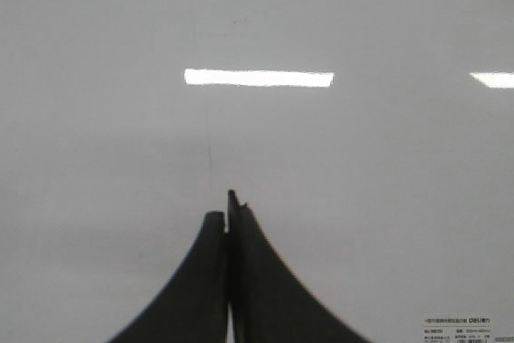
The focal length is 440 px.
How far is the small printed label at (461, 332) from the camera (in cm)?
29.1
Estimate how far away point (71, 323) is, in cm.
29.6
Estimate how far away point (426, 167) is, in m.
0.30
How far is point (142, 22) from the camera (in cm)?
31.2
